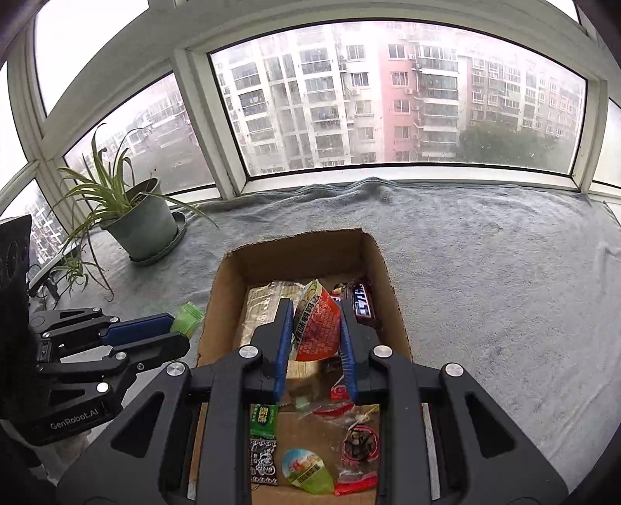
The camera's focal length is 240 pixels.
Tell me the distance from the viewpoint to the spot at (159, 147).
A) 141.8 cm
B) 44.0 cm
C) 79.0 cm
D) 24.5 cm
B
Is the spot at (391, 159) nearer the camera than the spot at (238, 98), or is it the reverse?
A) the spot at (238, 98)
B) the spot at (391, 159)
A
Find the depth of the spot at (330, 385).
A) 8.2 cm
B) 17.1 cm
B
